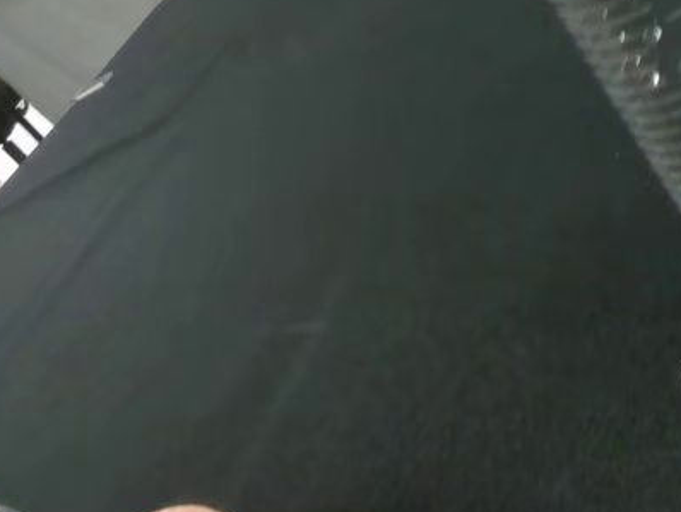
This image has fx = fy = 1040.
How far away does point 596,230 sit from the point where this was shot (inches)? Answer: about 10.7 in
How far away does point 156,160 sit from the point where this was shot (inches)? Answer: about 23.4 in
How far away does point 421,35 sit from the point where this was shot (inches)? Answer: about 18.4 in
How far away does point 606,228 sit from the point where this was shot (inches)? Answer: about 10.6 in
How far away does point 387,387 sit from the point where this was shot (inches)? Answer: about 11.0 in
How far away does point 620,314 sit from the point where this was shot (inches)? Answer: about 9.5 in
